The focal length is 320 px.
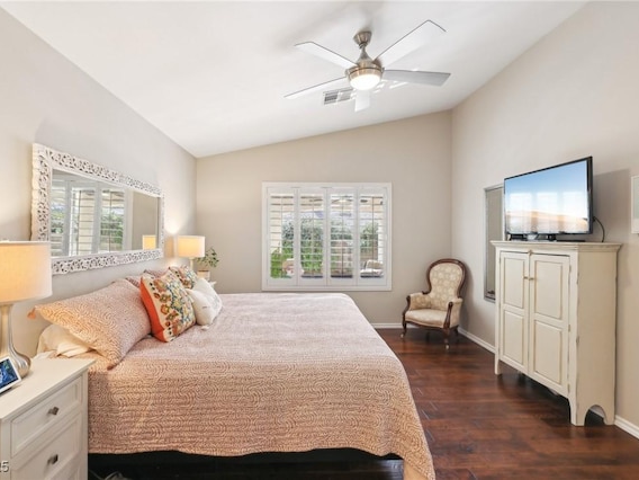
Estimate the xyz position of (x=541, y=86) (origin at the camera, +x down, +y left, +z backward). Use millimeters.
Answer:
(-1494, -2153, -3259)

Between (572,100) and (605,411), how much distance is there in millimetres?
2499

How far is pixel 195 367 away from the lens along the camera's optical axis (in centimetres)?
166

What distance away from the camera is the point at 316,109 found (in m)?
3.84

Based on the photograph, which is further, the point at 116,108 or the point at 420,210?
the point at 420,210

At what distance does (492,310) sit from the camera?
13.1 feet

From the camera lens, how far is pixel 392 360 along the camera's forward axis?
177cm

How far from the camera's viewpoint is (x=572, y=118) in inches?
115

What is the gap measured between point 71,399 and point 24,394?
0.27 metres

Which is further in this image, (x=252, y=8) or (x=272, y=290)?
(x=272, y=290)

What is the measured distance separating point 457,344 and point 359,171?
2.72m

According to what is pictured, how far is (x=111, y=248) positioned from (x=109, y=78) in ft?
4.26

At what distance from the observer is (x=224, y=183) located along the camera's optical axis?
4828mm

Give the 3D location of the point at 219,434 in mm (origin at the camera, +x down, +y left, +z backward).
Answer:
(986, 509, -1626)

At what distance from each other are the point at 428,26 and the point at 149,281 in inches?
93.6

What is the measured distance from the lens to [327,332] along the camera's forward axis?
2204 millimetres

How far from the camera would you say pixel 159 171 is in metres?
3.51

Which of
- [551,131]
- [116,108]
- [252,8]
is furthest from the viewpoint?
[551,131]

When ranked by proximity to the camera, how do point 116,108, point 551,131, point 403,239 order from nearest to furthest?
1. point 116,108
2. point 551,131
3. point 403,239

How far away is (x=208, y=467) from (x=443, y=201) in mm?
4429

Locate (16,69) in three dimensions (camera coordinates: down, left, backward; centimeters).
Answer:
(-93, 165, -169)

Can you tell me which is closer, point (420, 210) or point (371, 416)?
point (371, 416)

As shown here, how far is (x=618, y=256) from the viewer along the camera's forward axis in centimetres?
251
